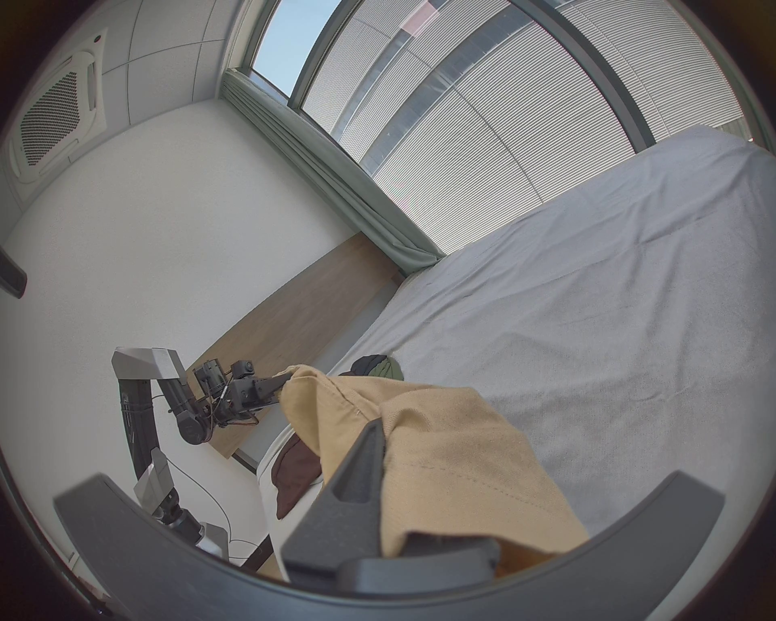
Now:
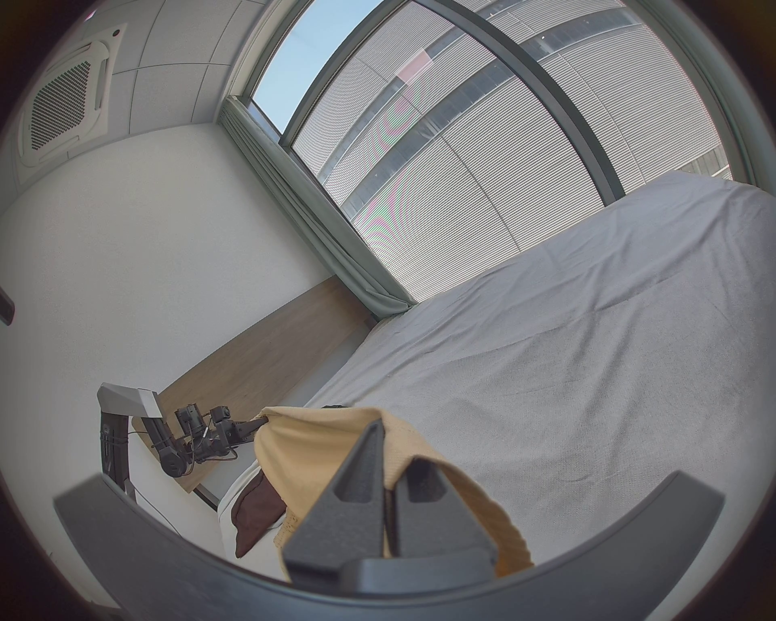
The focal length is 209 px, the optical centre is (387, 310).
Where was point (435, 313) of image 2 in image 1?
[469, 261]
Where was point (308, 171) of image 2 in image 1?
[322, 129]
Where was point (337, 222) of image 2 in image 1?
[359, 178]
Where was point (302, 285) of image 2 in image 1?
[327, 244]
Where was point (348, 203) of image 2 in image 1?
[365, 160]
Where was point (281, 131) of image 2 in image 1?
[288, 94]
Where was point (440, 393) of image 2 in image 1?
[486, 331]
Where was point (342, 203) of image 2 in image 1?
[360, 160]
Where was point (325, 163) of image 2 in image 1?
[337, 121]
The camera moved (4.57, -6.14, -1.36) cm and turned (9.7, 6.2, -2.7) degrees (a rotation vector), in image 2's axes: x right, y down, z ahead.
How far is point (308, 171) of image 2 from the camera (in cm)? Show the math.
Match in image 1: (322, 129)
Lens distortion: too large to triangulate
Estimated depth ≈ 134.4 cm
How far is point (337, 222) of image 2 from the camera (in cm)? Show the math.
Match in image 1: (359, 178)
Lens distortion: too large to triangulate
Estimated depth ≈ 127.9 cm
